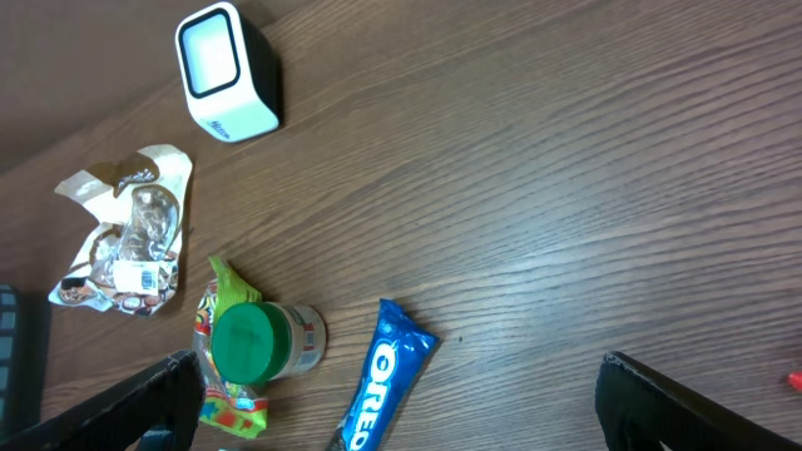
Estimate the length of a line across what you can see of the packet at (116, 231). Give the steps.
Actual size ≈ 18.4 cm
Edge pixels: (107, 309), (125, 159)
Size in pixels = √((125 - 107)² + (309 - 159)²) = 151 px
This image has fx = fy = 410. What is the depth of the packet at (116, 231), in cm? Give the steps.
Distance = focal length × actual size / size in pixels = 410 × 18.4 / 151 = 50.0 cm
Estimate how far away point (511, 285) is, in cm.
34.2
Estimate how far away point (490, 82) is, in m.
0.387
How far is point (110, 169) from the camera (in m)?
0.501
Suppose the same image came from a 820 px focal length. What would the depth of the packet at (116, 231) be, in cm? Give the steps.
Distance = focal length × actual size / size in pixels = 820 × 18.4 / 151 = 99.9 cm
